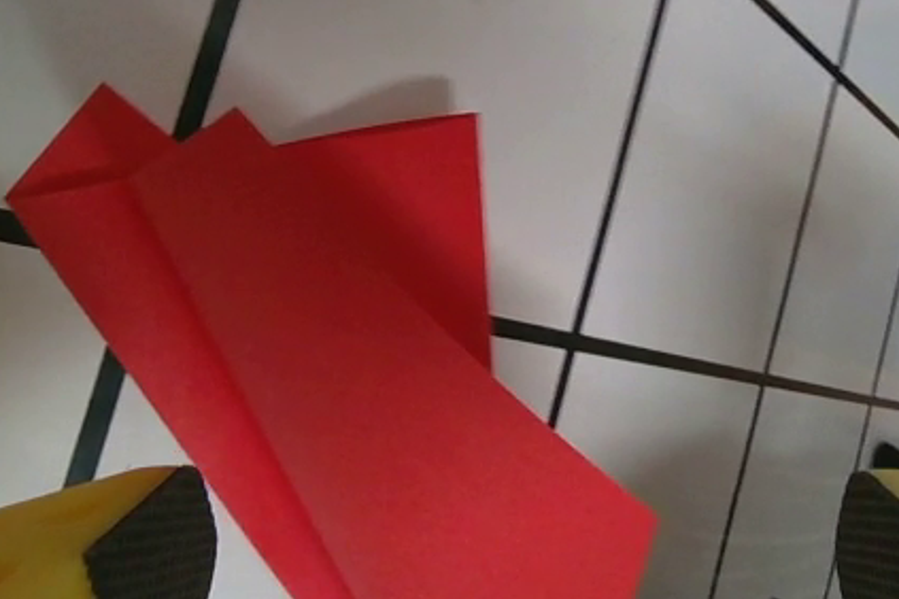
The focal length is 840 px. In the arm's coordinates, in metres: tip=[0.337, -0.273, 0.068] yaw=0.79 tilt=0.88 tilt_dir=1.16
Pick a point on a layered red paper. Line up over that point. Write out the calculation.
Layered red paper: pixel (287, 296)
Going straight down, the gripper lands at: (302, 400)
Gap right in the image ≈ -0.001 m
Gap up in the image ≈ 0.016 m
Image right, in the arm's axes = (cos(yaw), sin(yaw)) = (cos(0.79), sin(0.79)) = (0.704, 0.710)
Image up, in the arm's axes = (-sin(yaw), cos(yaw)) = (-0.710, 0.704)
Move = gap right × image right + gap up × image up = -0.001 × (0.704, 0.710) + 0.016 × (-0.710, 0.704) = (-0.012, 0.011) m
Goal = tip + move = (0.337, -0.273) + (-0.012, 0.011) = (0.325, -0.262) m
Length of the move = √((-0.012)² + 0.011²) = 0.016 m
Lined up before the move (within 0.02 m)? 0.016 < 0.02, so yes
